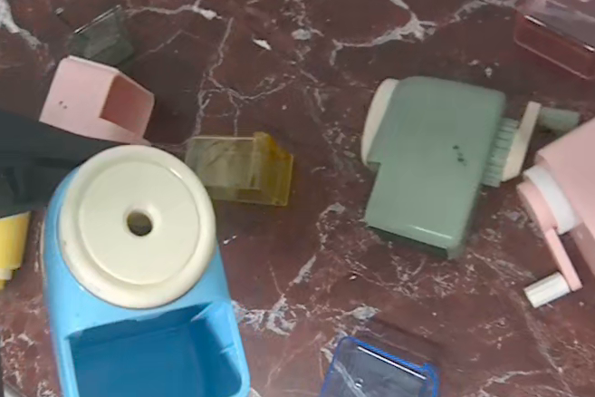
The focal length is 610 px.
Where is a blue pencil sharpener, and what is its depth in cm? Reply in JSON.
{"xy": [136, 294], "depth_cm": 18.3}
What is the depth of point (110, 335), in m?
0.193
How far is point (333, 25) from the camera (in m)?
0.407
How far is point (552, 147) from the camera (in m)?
0.300
